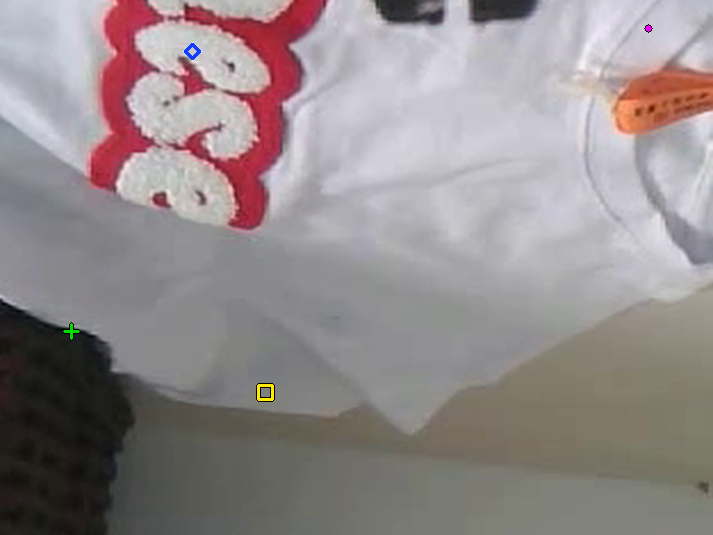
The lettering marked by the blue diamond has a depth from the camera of 359 mm.
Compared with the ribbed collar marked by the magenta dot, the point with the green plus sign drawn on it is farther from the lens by 157 mm.
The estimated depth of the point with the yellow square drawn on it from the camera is 539 mm.
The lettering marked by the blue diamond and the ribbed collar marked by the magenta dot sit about 143 mm from each other.
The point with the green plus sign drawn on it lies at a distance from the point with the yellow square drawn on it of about 93 mm.
